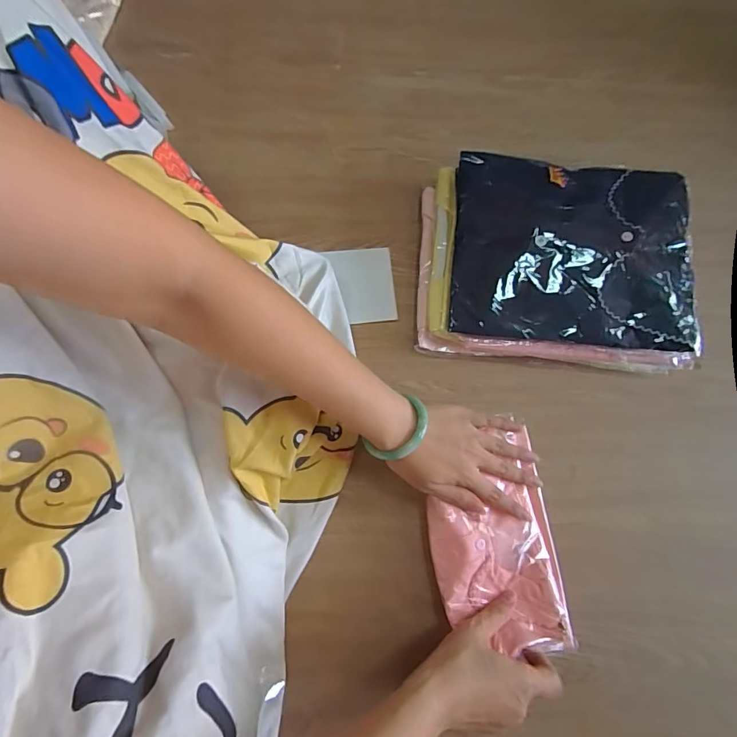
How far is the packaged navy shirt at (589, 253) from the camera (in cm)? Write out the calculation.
Endpoints: (452, 253), (690, 253)
True size: about 27.3 cm
Size in pixels = 690 - 452 = 238 px
Focal length: about 440 px
Distance from the camera = focal length * true size / size in pixels = 440 * 27.3 / 238 = 50.5 cm
